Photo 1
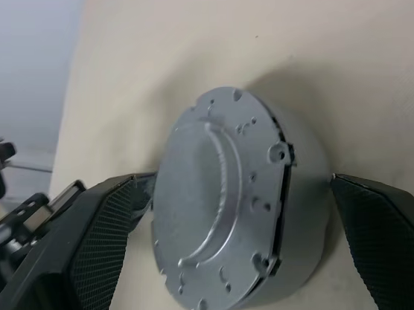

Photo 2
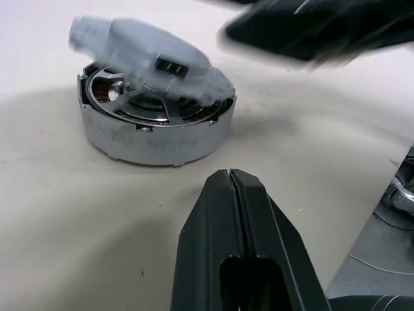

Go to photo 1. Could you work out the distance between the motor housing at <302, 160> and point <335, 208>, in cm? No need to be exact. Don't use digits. two centimetres
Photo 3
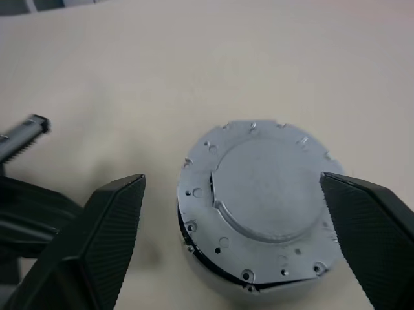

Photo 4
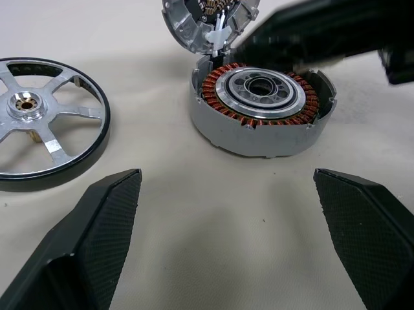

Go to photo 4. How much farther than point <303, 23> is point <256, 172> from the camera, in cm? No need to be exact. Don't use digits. four centimetres
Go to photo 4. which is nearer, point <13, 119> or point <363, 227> point <363, 227>
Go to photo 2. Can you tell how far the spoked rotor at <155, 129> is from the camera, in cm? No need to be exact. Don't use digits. twelve centimetres
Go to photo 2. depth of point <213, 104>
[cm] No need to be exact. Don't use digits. fourteen centimetres
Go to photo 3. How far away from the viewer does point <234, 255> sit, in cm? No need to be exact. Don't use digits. eleven centimetres
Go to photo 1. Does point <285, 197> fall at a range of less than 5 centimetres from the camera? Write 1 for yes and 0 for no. 0
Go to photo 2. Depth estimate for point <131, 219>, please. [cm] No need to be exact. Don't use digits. eleven centimetres
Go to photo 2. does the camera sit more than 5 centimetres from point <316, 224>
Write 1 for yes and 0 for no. 1
